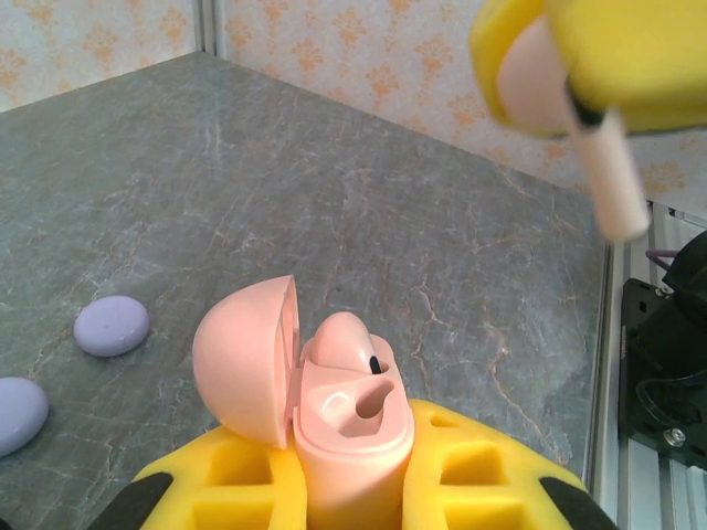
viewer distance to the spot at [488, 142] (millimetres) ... 669
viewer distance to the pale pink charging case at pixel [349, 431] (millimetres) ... 74
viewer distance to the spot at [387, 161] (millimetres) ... 575
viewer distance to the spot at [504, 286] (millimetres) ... 435
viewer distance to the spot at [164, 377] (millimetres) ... 307
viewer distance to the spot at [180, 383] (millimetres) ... 306
